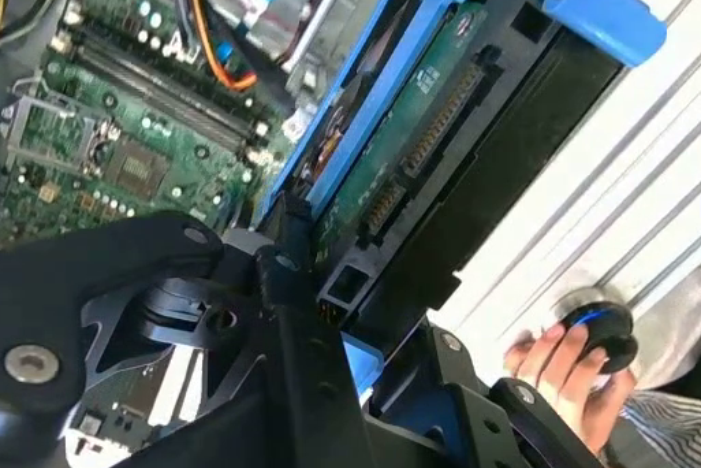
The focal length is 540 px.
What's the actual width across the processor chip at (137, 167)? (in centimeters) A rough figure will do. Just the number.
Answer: 4
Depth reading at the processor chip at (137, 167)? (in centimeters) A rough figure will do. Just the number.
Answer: 42
